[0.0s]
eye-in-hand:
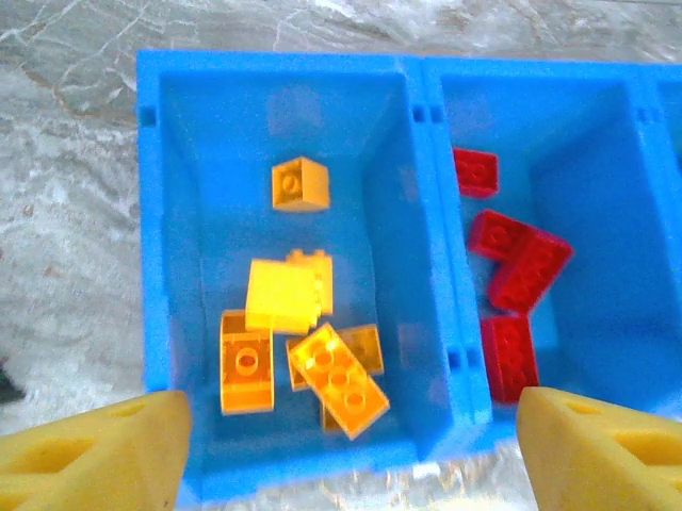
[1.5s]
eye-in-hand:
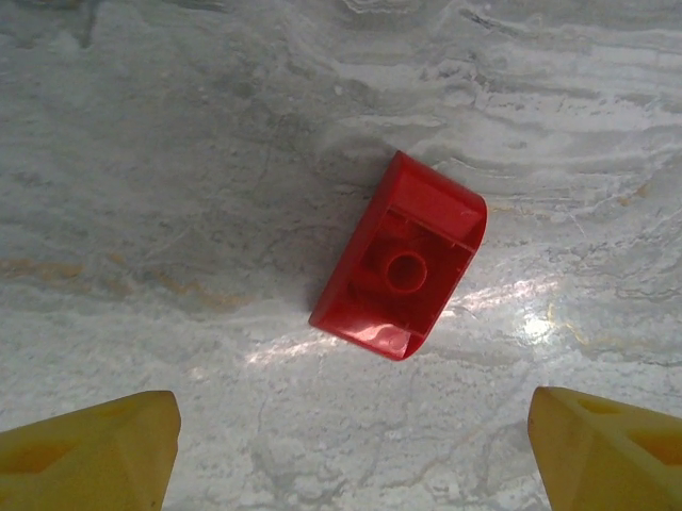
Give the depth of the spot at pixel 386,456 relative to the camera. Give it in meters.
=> 0.165m.
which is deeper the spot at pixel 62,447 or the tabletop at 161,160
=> The tabletop at 161,160.
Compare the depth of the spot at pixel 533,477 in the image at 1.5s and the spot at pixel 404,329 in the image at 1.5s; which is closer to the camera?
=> The spot at pixel 404,329 in the image at 1.5s.
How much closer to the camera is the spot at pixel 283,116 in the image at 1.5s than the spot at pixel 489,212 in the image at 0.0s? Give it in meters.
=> 0.198m.
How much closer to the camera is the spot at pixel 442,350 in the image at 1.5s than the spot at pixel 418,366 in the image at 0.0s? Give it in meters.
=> 0.089m.
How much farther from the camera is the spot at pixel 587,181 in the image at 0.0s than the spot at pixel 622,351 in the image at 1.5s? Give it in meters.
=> 0.137m.
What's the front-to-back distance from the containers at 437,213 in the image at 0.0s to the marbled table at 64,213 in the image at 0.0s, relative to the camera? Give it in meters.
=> 0.069m.
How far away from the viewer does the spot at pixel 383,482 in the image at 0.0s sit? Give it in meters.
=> 0.302m.
